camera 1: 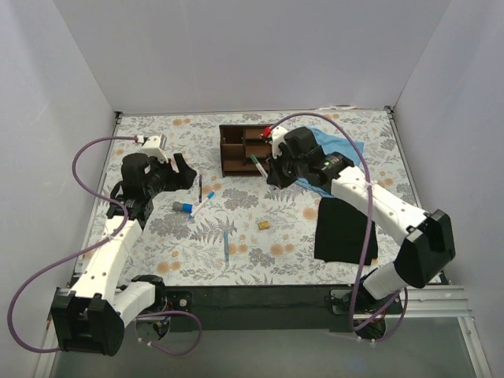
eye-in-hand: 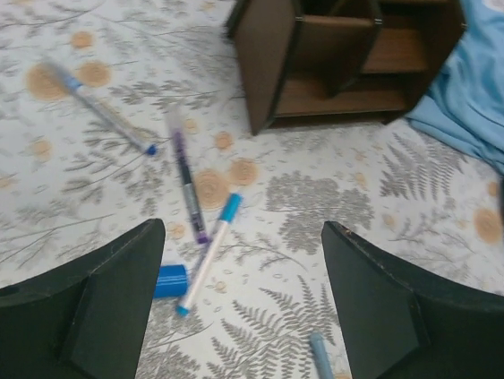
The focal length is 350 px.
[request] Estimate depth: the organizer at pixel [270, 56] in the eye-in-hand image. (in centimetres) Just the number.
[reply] 31.2
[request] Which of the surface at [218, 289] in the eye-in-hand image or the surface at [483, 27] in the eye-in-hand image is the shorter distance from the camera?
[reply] surface at [218, 289] in the eye-in-hand image
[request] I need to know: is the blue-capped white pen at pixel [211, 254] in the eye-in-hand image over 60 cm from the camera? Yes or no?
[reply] No.
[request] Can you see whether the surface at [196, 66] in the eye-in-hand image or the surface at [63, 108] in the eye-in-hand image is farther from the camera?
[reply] surface at [196, 66] in the eye-in-hand image
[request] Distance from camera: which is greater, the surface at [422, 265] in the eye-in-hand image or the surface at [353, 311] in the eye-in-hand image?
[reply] surface at [422, 265] in the eye-in-hand image
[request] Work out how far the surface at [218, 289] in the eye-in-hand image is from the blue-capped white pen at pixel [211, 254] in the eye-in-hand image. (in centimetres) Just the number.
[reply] 3.5
